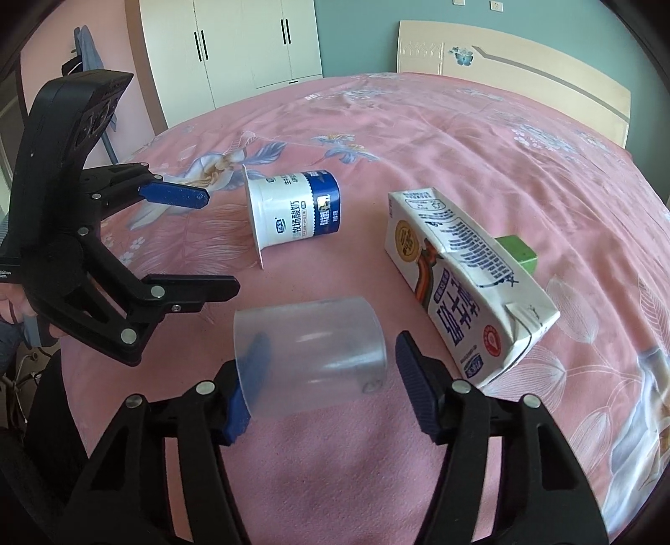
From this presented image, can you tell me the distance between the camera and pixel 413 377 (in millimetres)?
91

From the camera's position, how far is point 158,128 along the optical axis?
1485 mm

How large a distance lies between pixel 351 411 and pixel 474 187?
239 millimetres

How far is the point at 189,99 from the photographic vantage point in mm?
1316

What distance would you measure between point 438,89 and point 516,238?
3.606ft

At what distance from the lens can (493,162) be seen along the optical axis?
0.929 ft

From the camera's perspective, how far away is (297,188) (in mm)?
158

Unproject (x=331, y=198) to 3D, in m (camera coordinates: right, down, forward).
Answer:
(0.000, -0.051, 0.166)

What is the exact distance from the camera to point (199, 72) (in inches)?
48.51

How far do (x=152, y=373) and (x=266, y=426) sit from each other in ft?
0.256

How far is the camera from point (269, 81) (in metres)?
1.697

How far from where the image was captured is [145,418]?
54 millimetres

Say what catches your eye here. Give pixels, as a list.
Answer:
- clear cup (310, 361)

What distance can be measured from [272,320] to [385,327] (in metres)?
0.070

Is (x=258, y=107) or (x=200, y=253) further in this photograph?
(x=258, y=107)

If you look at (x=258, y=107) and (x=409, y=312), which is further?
(x=258, y=107)

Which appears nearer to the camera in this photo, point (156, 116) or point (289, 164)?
point (289, 164)

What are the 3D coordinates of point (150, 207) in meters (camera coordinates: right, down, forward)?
(-0.233, -0.086, 0.260)
